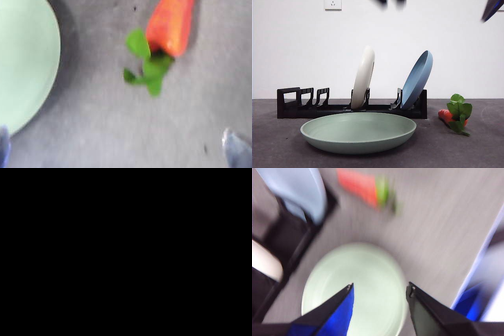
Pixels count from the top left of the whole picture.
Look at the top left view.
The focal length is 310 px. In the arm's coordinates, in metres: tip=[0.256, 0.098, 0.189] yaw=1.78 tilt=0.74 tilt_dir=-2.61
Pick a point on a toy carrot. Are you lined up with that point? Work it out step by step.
Toy carrot: at (176, 8)
Going straight down, the gripper lands at: (168, 162)
Offset right in the image ≈ 0.017 m
Offset up in the image ≈ 0.139 m
Image right, in the arm's axes = (cos(yaw), sin(yaw)) = (cos(1.78), sin(1.78)) = (-0.208, 0.978)
Image up, in the arm's axes = (-sin(yaw), cos(yaw)) = (-0.978, -0.208)
Move = offset right × image right + offset up × image up = 0.017 × (-0.208, 0.978) + 0.139 × (-0.978, -0.208) = (-0.139, -0.012) m
New position = tip + move = (0.256, 0.098) + (-0.139, -0.012) = (0.117, 0.086) m
Distance to move = √((-0.139)² + (-0.012)²) = 0.140 m
Lined up (within 0.02 m)? 0.140 ≥ 0.02, so no
